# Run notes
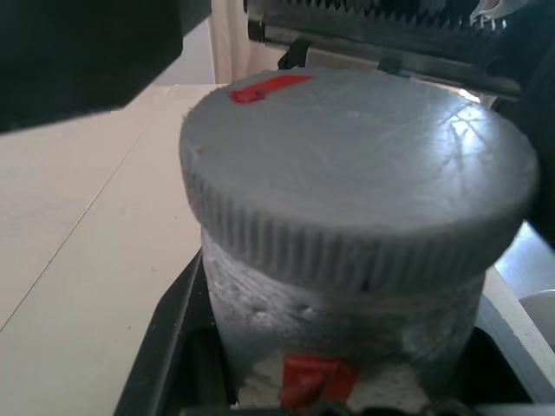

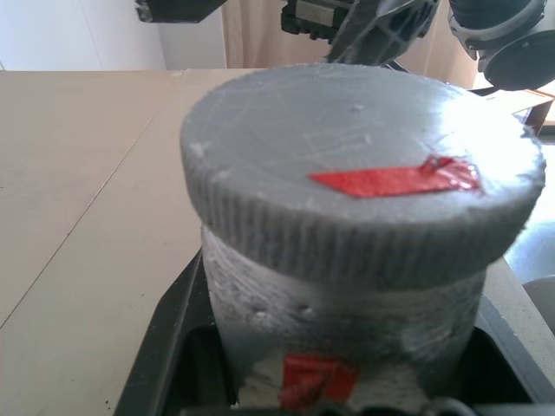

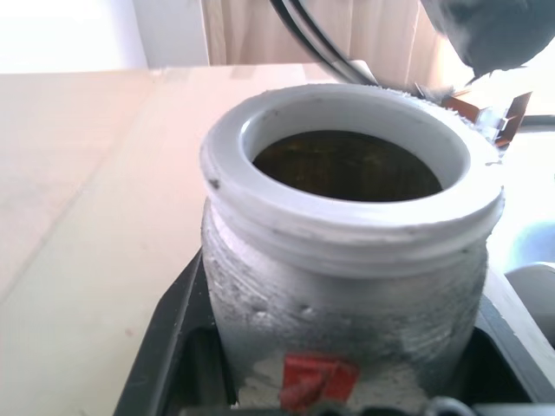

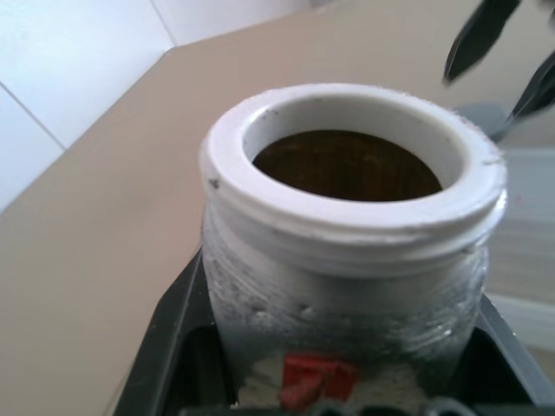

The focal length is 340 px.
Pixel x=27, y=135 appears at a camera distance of 0.611 m.
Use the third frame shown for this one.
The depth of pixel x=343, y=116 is 0.063 m.
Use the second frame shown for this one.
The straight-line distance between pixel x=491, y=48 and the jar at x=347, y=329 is 0.294 m.
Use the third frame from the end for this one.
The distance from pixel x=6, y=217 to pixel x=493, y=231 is 0.368 m.
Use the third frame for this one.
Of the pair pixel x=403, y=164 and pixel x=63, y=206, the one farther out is pixel x=63, y=206.
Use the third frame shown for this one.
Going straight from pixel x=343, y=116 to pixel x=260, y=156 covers 0.017 m.
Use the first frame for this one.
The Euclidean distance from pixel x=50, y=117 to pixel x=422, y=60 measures 0.074 m.
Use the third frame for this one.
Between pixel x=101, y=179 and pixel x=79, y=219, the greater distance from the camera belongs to pixel x=101, y=179.
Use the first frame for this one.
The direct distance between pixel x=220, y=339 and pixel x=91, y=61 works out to 0.057 m.
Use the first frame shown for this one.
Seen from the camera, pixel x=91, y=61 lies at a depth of 0.063 m.
